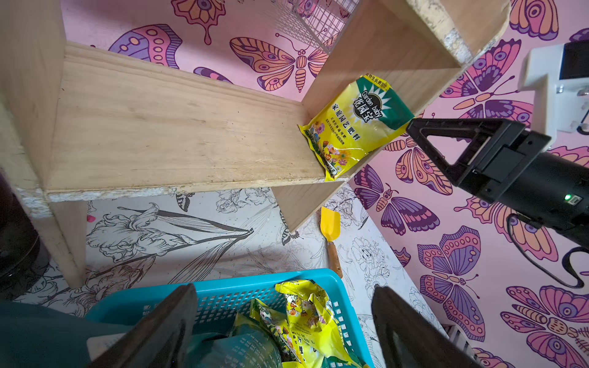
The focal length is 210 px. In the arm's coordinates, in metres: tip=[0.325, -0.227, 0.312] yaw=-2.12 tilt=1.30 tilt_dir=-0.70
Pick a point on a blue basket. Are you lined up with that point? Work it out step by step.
Blue basket: pixel (225, 295)
Spot straight below the gripper: (226, 336)
Gap right in the image: about 0.022 m
Gap up in the image: about 0.063 m
Image right, in the arm's axes = (cos(yaw), sin(yaw)) = (cos(-2.12), sin(-2.12)) = (-0.522, -0.853)
Image up, in the arm's axes = (-sin(yaw), cos(yaw)) = (0.853, -0.522)
Move = gap right * image right + gap up * image up = 0.022 * (-0.522, -0.853) + 0.063 * (0.853, -0.522) = (0.042, -0.052) m
Target = tip + move = (0.325, -0.227) + (0.042, -0.052) = (0.367, -0.279) m
Distance to move = sqrt(0.042^2 + (-0.052)^2) = 0.067 m
Lined up (within 0.02 m)? 0.067 >= 0.02, so no
